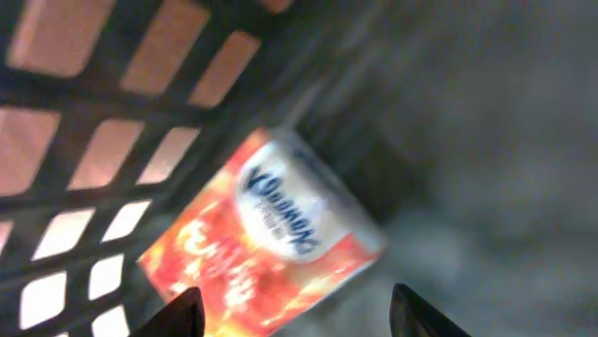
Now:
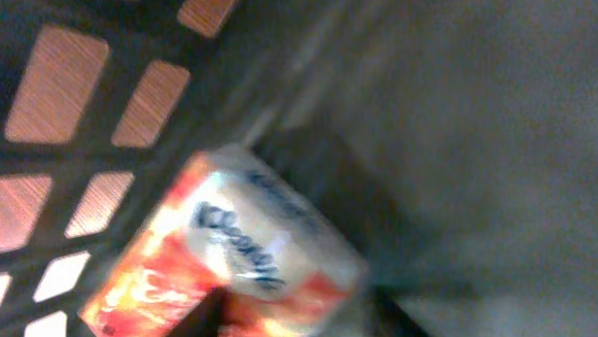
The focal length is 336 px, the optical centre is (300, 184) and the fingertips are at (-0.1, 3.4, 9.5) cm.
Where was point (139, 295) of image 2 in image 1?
[190, 246]
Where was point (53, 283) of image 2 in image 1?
[119, 226]
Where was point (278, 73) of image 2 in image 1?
[333, 47]
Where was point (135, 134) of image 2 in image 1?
[206, 96]
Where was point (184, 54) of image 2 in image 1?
[259, 25]
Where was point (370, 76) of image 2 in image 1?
[412, 56]
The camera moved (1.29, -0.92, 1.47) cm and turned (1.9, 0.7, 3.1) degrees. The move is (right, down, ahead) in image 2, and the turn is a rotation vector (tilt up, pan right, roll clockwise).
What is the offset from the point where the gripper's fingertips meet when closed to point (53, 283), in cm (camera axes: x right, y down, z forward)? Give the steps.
Match in image 1: (119, 226)
Lens distortion: small
Corrected for the turn = (119, 226) rotated by (-1.9, -0.7, -3.1) degrees = (116, 248)
Parallax in x = 116 - 53 = 63 px
Pixels from centre = 116 - 300 = -184 px
Depth = (focal length * move right - pixels from centre * move ahead) / parallax = (336 * 1.29 - (-184) * 1.47) / 63 = (433.44 - (-270.48)) / 63 = 703.92 / 63 = 11.2 cm
Right of the camera ≈ -8.4 cm
Down from the camera ≈ 3.4 cm
From the fingertips = (right, down, depth) - fingertips = (-8.4, 3.4, 11.2) - (-0.1, 3.4, 9.5) = (-8.3, 0.0, 1.7) cm
Is that point where the fingertips would close? no
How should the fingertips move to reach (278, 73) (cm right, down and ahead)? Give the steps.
Match in image 1: (333, 47)
Lens distortion: small
Corrected for the turn = (333, 47) rotated by (-1.9, -0.7, -3.1) degrees = (321, 59)
Parallax in x = 321 - 278 = 43 px
Pixels from centre = 321 - 300 = 21 px
Depth = (focal length * move right - pixels from centre * move ahead) / parallax = (336 * 1.29 - 21 * 1.47) / 43 = (433.44 - 30.87) / 43 = 402.57 / 43 = 9.4 cm
Right of the camera = (x - centre x) * depth / focal length = (278 - 300) * 9.4 / 336 = -0.6 cm
Down from the camera = (y - centre y) * depth / focal length = (73 - 184) * 9.4 / 336 = -3.1 cm
From the fingertips = (right, down, depth) - fingertips = (-0.6, -3.1, 9.4) - (-0.1, 3.4, 9.5) = (-0.5, -6.5, -0.1) cm
Is that point where the fingertips would close? no
